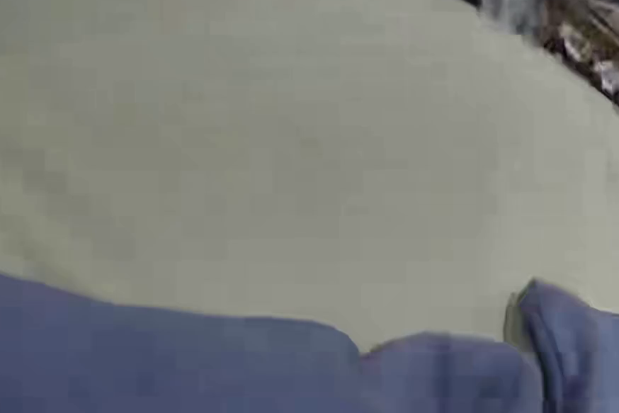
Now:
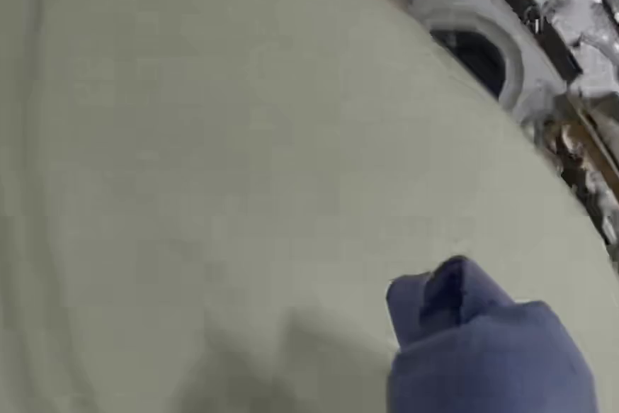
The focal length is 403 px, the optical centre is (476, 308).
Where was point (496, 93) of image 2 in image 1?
[477, 4]
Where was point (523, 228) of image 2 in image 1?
[536, 101]
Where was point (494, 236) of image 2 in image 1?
[497, 102]
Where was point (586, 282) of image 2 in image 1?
out of view
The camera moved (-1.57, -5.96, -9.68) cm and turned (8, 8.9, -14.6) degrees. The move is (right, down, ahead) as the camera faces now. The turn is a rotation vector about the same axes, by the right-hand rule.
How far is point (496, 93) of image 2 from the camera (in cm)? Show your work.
Same point in image 1: (477, 4)
Lens distortion: too large to triangulate
Estimated depth ≈ 131.4 cm
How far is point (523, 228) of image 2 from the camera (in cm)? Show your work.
Same point in image 1: (536, 101)
Lens distortion: too large to triangulate
Estimated depth ≈ 62.7 cm
